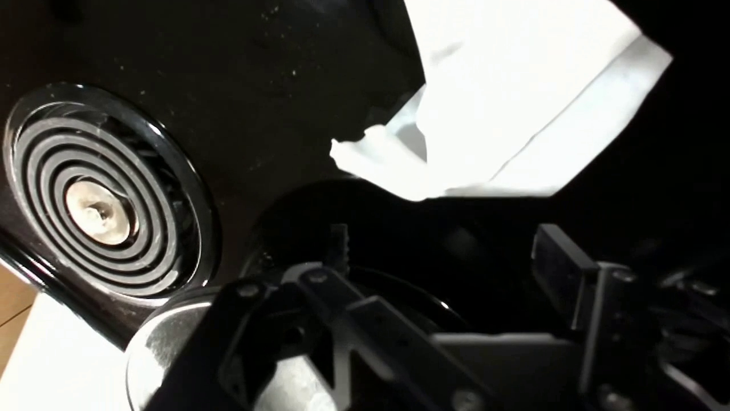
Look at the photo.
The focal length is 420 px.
- Depth reading at the spot at pixel (482, 98), in cm?
- 17 cm
- How far from the camera would you say the spot at pixel (588, 113) is, in cm?
- 17 cm
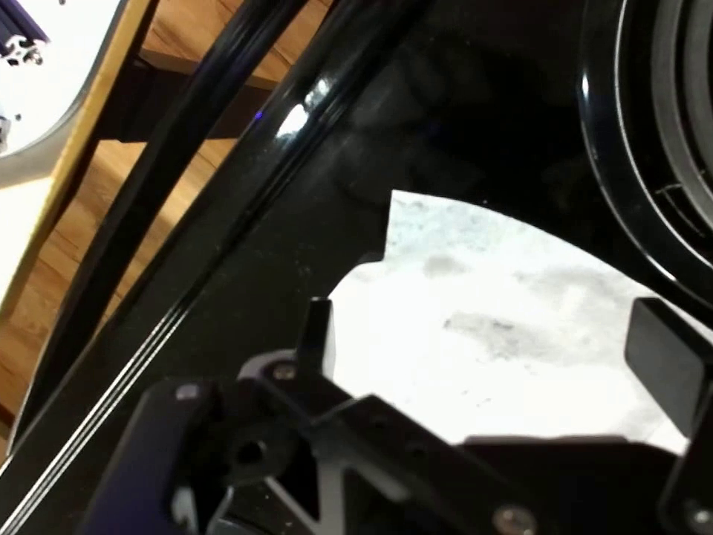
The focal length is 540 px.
- Depth reading at the paper towel at (485, 297), in cm?
- 24 cm
- How far from the camera would you say the spot at pixel (595, 76) is, in cm?
- 20 cm
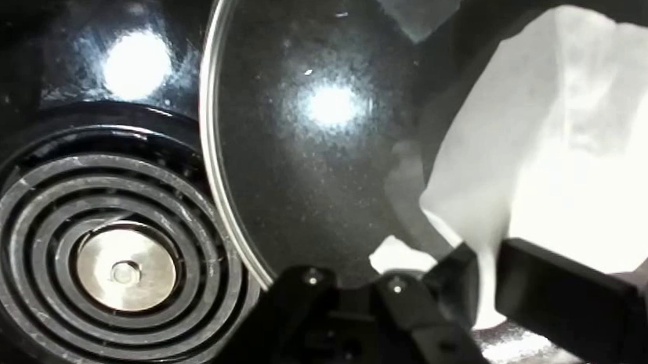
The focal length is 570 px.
- Depth reading at the spot at pixel (160, 165), in cm?
- 32 cm
- How far from the camera would you say the spot at pixel (151, 207) is, in cm?
- 33 cm
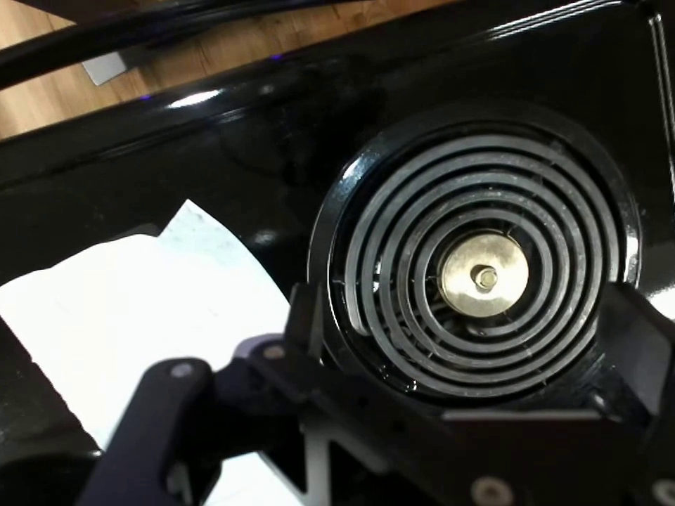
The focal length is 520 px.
- Depth reading at the spot at pixel (238, 291), in cm?
- 35 cm
- How far from the camera would you say the paper towel at (146, 310) is, in cm?
- 35 cm
